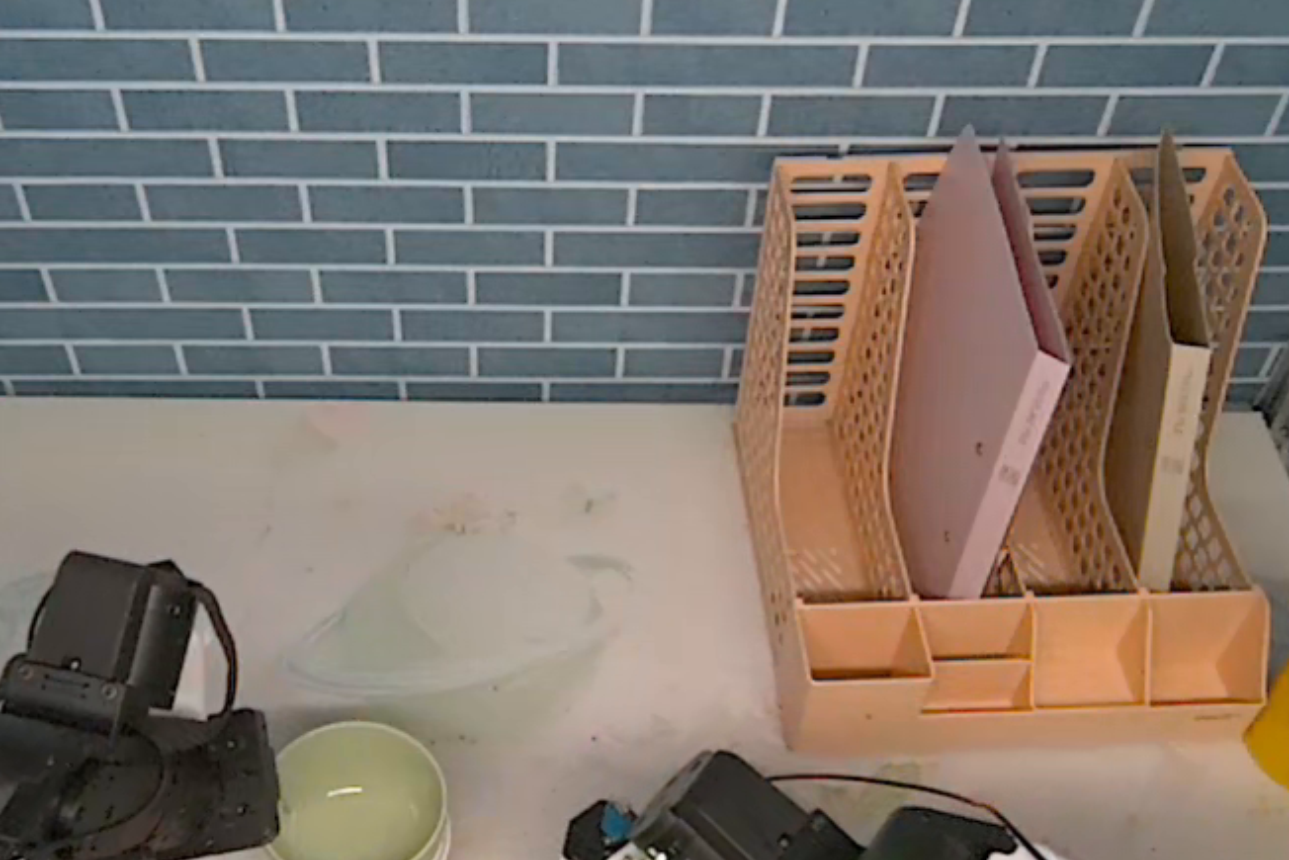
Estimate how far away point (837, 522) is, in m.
1.17
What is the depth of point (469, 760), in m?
1.03
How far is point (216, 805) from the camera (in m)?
0.70
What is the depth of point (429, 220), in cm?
112.0
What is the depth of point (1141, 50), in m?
1.01
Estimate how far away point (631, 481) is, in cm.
118.8
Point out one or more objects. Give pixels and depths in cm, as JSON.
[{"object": "beige folder", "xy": [1159, 422], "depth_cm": 90.3}]
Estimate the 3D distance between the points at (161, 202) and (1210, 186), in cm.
77.1
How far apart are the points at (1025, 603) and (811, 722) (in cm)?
17.0
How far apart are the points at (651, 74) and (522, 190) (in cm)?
13.9
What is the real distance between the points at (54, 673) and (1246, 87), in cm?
91.1
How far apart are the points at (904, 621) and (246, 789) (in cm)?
49.5
